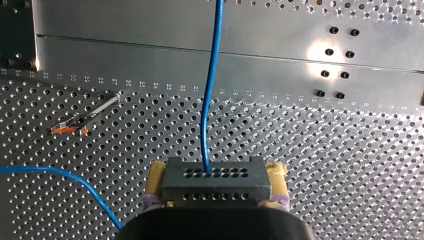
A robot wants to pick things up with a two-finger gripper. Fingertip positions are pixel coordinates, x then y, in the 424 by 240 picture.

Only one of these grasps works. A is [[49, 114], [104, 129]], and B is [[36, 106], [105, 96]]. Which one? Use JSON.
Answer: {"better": "A", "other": "misses"}

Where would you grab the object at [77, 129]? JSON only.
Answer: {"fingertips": [[78, 103], [81, 141]]}

